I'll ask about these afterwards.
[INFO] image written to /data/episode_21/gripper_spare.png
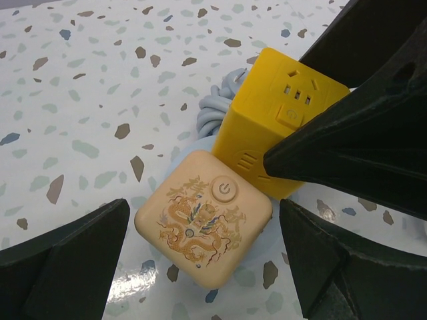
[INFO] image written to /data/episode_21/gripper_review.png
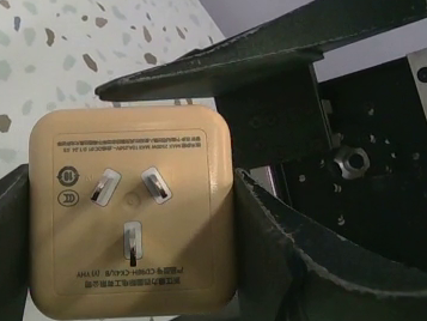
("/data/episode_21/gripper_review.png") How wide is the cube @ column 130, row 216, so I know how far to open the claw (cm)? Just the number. 5.3
